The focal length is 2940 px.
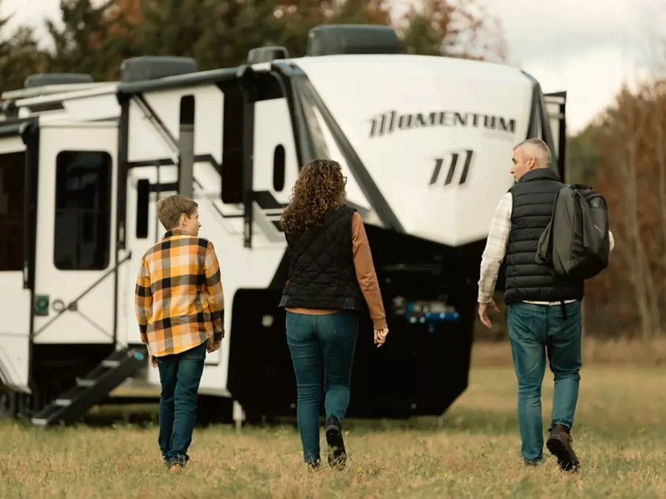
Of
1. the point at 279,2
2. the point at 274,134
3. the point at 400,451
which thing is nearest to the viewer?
the point at 400,451

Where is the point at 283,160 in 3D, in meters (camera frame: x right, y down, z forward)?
(-0.43, -0.76, 25.25)

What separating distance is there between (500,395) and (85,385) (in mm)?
15540

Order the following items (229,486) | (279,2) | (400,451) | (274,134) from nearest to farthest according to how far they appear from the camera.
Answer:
1. (229,486)
2. (400,451)
3. (274,134)
4. (279,2)

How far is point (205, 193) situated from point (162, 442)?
9.21 metres

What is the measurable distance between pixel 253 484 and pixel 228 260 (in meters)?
11.4

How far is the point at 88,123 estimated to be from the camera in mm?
28515

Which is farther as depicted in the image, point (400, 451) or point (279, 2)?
point (279, 2)

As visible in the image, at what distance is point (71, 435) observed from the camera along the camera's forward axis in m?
25.2

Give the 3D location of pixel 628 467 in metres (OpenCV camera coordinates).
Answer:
(1.81, 1.33, 18.00)

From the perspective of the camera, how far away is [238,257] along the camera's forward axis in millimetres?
26032

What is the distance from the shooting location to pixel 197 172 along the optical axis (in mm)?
27019

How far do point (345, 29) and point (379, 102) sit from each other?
3.02 m

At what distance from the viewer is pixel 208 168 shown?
87.7 feet

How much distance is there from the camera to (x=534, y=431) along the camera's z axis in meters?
17.2

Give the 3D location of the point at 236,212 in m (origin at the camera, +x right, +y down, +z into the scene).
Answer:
(-0.86, -0.32, 26.09)

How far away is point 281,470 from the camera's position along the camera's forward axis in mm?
16638

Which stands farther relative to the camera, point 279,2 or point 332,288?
point 279,2

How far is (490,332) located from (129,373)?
4966 cm

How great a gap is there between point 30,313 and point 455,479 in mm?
12553

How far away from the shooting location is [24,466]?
60.0 feet

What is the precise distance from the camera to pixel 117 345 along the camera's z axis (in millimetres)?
28254

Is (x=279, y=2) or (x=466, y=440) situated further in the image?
(x=279, y=2)
